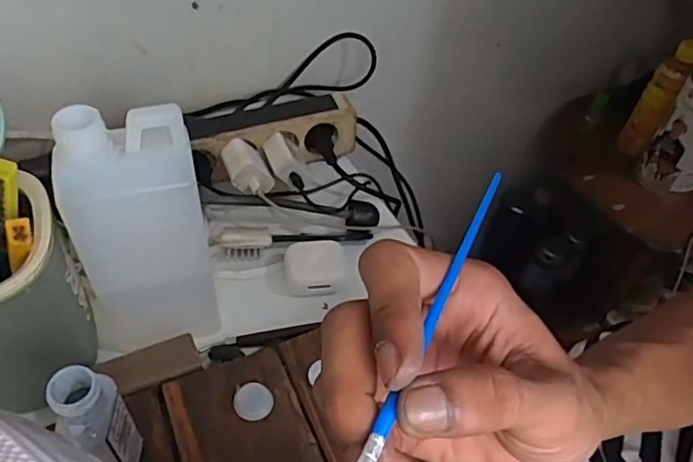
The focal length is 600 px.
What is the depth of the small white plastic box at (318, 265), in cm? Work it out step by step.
Endpoints: (284, 268), (346, 268)
Physical span ≈ 5.6 cm
Span in the image = 346 − 284 = 62 px
Depth = focal length × physical span ÷ span in the image = 600 × 5.6 ÷ 62 = 54.2 cm
